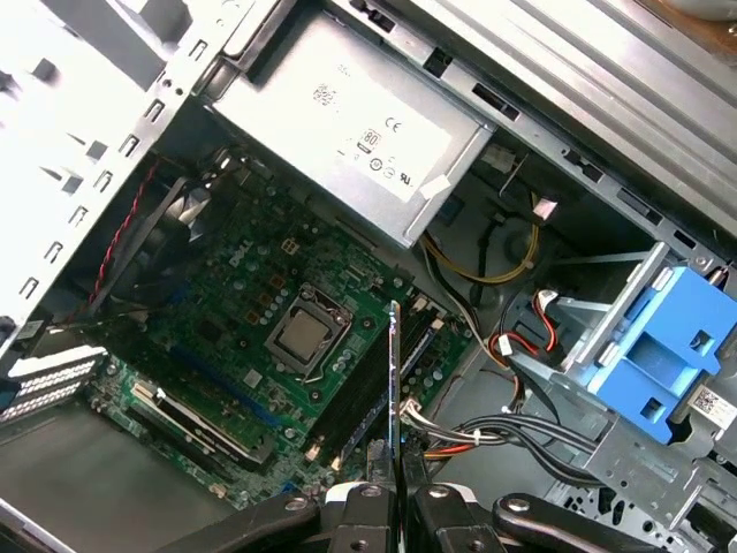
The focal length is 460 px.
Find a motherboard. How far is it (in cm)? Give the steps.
Position in the image: (251, 380)
Edges: (172, 462), (366, 247)
Apparent span = sqrt((366 - 172)^2 + (462 - 247)^2) = 290 px
Actual span ≈ 24.6 cm
Depth = focal length * actual span / apparent span = 460 * 24.6 / 290 = 39.0 cm
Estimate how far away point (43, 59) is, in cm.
38.3
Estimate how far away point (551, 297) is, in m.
0.323
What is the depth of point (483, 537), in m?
0.092
